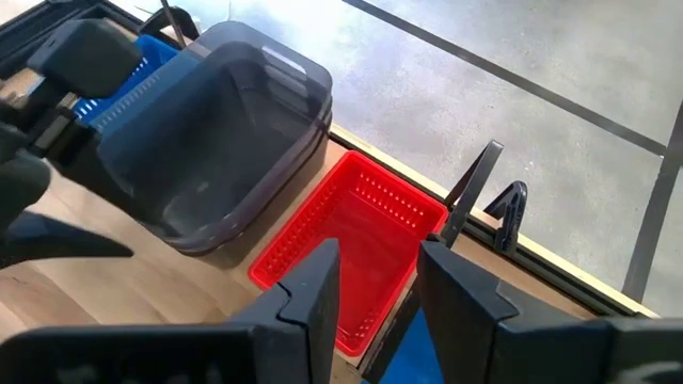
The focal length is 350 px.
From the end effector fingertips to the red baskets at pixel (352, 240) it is 26.8 cm.
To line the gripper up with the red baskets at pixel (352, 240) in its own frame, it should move 0.6 cm left and 12.3 cm down.
